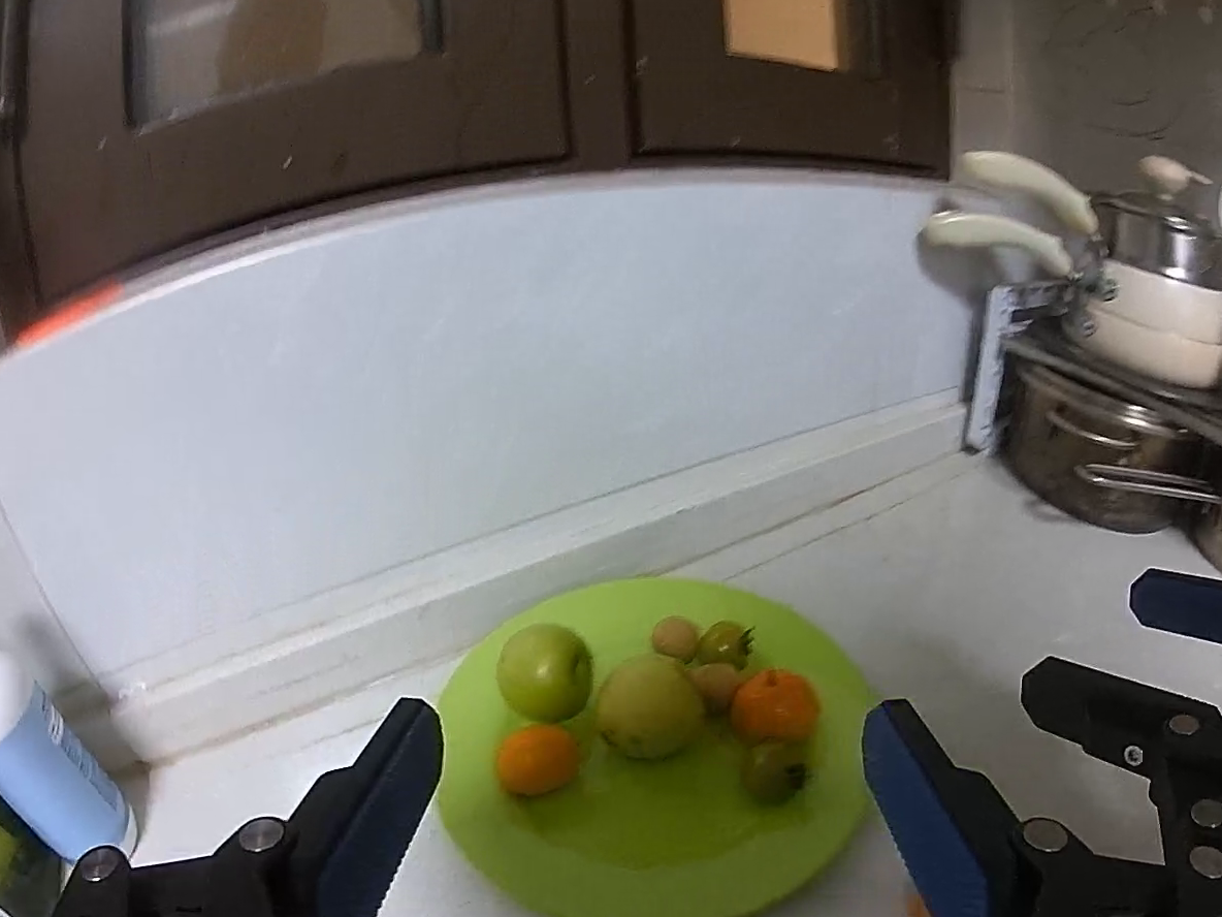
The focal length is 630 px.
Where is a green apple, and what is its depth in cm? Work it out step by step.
Position in the image: (544, 669)
Endpoints: (495, 673), (592, 673)
Span in pixels = 592 - 495 = 97 px
Actual span ≈ 4.9 cm
Distance from the camera = focal length · actual span / span in pixels = 630 · 4.9 / 97 = 31.8 cm
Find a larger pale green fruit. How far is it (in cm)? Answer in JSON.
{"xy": [650, 705], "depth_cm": 27.7}
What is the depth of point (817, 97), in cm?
40.2
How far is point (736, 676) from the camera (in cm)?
31.2
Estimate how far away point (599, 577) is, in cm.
40.5
